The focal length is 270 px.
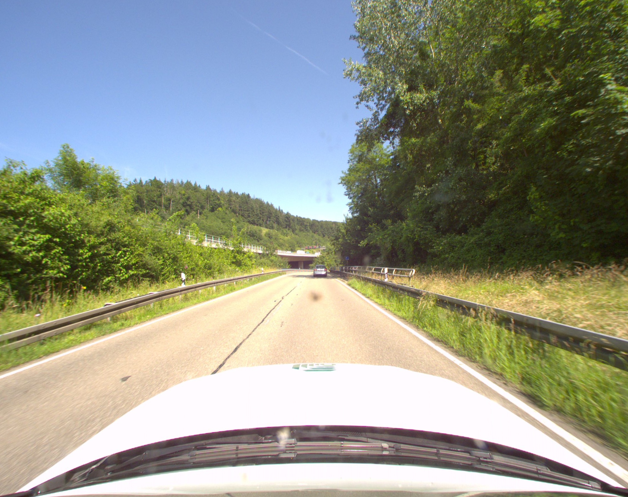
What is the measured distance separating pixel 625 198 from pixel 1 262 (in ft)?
51.7

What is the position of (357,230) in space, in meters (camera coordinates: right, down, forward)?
(5.66, -2.29, 35.34)

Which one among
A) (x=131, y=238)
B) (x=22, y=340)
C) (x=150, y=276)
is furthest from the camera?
(x=150, y=276)

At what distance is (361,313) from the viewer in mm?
8309

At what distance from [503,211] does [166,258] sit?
711 inches

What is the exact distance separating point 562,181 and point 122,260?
1651 cm

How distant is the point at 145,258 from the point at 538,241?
17.7 metres

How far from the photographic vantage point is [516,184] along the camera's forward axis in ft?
45.1

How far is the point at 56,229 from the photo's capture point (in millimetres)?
7906

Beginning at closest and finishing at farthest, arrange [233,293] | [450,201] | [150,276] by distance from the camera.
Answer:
[150,276], [233,293], [450,201]

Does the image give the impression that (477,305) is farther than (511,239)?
No

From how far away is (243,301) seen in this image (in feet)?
37.7

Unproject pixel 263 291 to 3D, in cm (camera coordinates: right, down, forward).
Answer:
(-306, 253, 1596)

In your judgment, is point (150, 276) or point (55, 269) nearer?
point (55, 269)

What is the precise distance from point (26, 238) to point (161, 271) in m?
7.60

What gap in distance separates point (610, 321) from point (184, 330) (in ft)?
26.7

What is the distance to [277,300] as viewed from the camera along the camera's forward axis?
37.6 feet

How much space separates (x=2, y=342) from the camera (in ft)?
14.2

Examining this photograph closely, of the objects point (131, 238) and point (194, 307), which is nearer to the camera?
point (194, 307)

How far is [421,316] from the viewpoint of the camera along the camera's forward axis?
664 centimetres

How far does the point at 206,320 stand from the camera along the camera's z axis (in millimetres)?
7573

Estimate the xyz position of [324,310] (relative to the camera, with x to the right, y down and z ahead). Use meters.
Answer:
(0.34, 2.04, 8.90)

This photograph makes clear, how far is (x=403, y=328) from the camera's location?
20.6 ft
